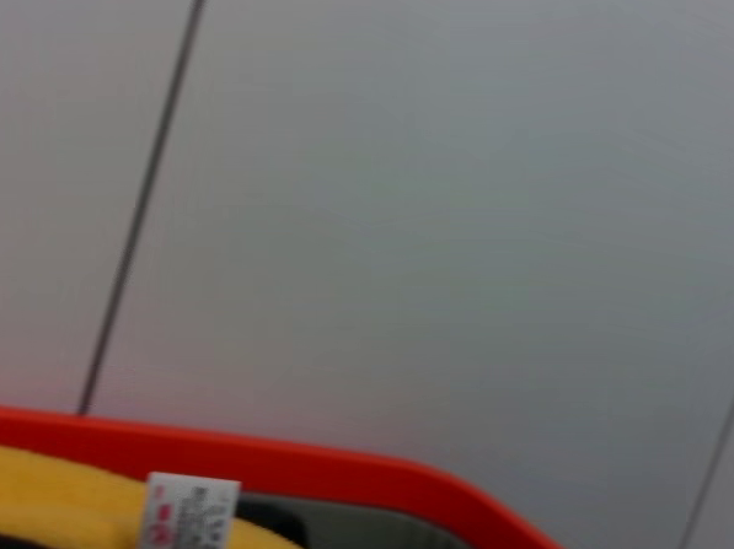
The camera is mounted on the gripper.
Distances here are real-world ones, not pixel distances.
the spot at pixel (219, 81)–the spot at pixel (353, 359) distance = 143 mm
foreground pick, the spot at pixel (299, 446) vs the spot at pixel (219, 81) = the spot at pixel (219, 81)
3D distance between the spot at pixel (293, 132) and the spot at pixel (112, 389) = 133 mm
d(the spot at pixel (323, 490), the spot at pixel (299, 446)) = 26 mm
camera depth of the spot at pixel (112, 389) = 315 mm
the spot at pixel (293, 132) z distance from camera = 322 mm
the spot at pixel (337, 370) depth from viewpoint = 358 mm
